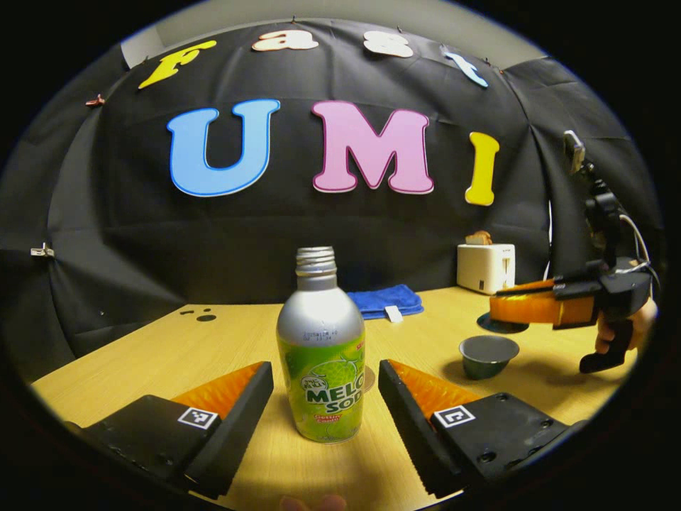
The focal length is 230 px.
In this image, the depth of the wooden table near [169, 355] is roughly 27.2cm.
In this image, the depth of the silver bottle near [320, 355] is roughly 12.9cm.
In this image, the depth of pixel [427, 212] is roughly 56.5cm.
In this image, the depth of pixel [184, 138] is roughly 40.0cm.
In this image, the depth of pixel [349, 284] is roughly 57.0cm.
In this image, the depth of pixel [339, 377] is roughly 13.3cm.
